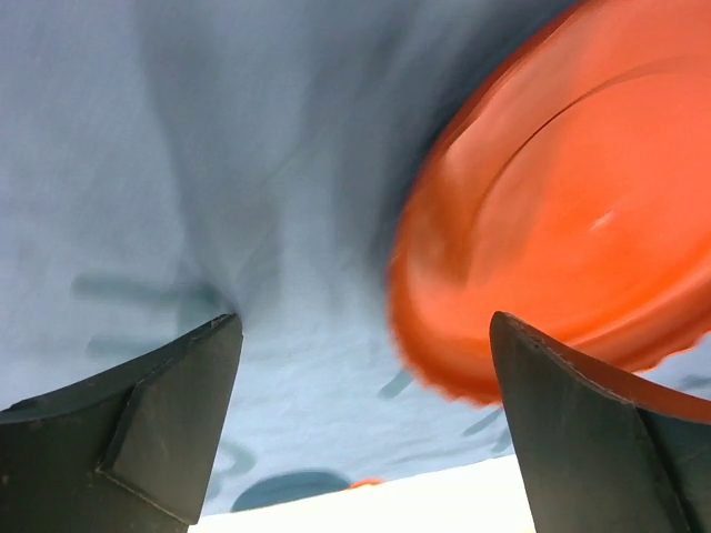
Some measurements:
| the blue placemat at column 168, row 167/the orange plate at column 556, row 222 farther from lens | The orange plate. |
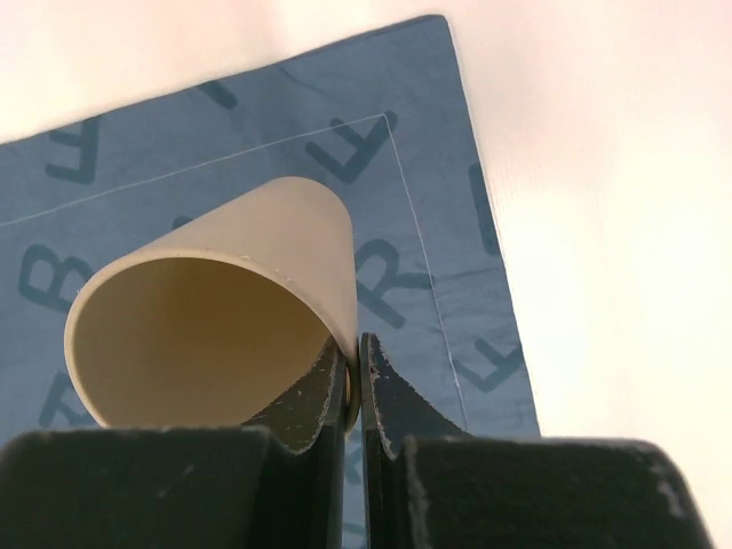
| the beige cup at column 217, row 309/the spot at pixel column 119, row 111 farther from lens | The spot at pixel column 119, row 111. |
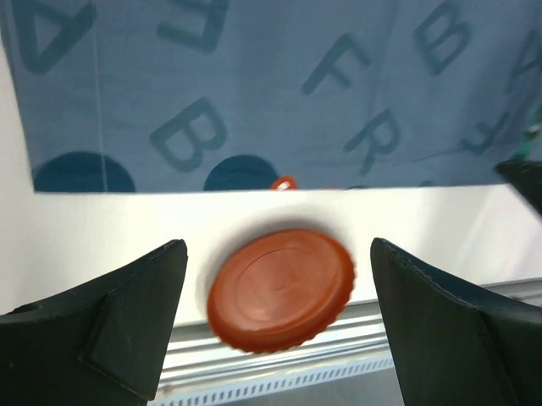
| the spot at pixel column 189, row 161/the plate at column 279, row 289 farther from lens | The plate at column 279, row 289. |
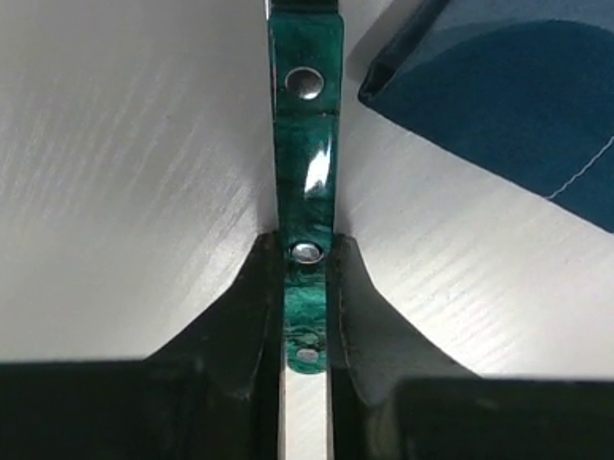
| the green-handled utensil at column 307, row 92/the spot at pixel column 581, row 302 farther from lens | The spot at pixel column 581, row 302. |
